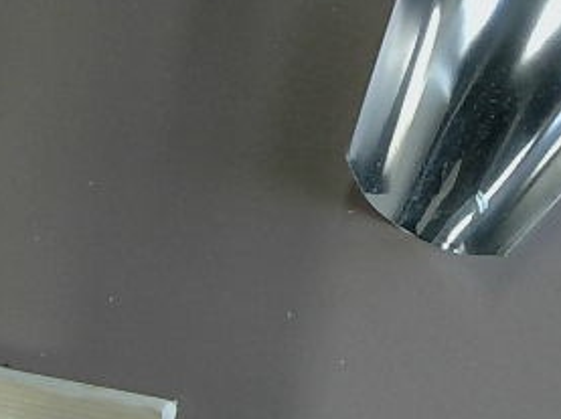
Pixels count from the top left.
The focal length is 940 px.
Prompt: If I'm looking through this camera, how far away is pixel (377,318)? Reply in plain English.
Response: The depth of pixel (377,318) is 353 millimetres.

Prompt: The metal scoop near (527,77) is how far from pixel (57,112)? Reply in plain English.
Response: The distance of pixel (57,112) from the metal scoop near (527,77) is about 177 millimetres.

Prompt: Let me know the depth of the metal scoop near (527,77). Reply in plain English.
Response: The metal scoop near (527,77) is at a depth of 322 millimetres.

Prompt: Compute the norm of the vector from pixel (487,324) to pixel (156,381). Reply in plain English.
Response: The direct distance between pixel (487,324) and pixel (156,381) works out to 126 millimetres.

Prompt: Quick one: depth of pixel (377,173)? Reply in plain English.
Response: Relative to the camera, pixel (377,173) sits at a depth of 336 millimetres.

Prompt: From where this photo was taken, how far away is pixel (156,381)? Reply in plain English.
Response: The camera sees pixel (156,381) at a depth of 364 millimetres.

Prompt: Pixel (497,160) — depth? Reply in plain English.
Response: In camera coordinates, pixel (497,160) has a depth of 326 millimetres.

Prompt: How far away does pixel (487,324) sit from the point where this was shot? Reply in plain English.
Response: Pixel (487,324) has a depth from the camera of 347 millimetres.

